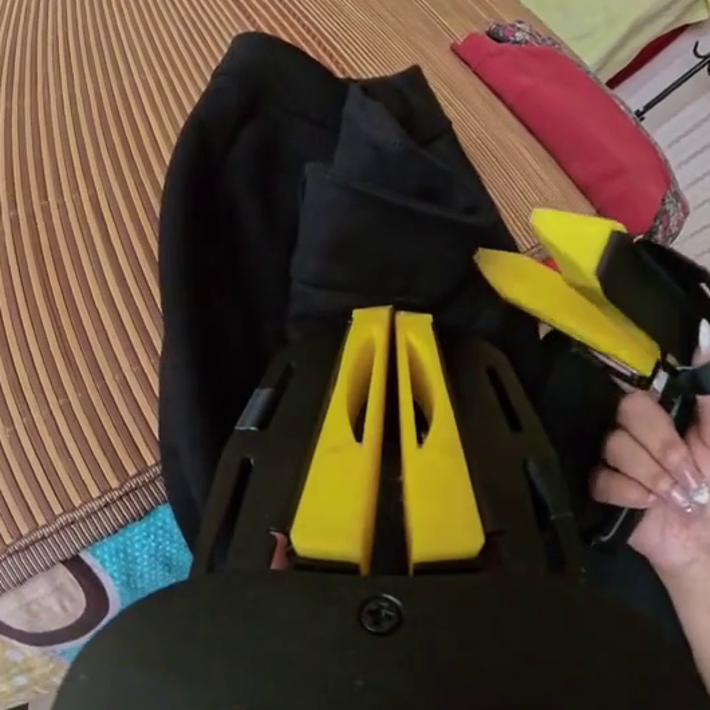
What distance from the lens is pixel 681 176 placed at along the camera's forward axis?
1.451 metres

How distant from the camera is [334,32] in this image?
0.290 metres

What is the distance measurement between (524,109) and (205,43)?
0.392m

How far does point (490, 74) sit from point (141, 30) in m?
0.419

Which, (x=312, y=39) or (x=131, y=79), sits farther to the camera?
(x=312, y=39)

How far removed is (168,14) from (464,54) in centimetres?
37.8

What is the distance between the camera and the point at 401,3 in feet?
1.284

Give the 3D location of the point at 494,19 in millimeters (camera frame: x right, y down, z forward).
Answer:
(270, -683, 545)

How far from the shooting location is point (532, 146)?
39.2 centimetres

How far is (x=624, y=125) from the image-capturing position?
42.0cm

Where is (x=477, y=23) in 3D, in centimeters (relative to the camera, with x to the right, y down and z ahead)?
(20.7, -59.6, 49.3)

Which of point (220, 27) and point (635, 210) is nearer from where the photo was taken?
point (220, 27)

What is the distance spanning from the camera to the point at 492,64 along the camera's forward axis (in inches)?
15.38

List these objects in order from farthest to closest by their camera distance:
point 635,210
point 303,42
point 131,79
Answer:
point 635,210 > point 303,42 > point 131,79

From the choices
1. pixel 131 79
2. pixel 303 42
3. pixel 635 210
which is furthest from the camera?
pixel 635 210

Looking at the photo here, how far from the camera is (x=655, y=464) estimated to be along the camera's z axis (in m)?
0.137

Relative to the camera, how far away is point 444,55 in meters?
0.378

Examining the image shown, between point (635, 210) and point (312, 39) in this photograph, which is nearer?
point (312, 39)

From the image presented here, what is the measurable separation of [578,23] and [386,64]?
68.03 inches

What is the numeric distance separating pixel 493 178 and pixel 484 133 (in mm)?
78

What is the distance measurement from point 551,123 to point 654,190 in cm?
18.9

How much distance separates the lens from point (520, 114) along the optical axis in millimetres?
399

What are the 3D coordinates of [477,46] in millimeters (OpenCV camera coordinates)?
(159, -422, 392)
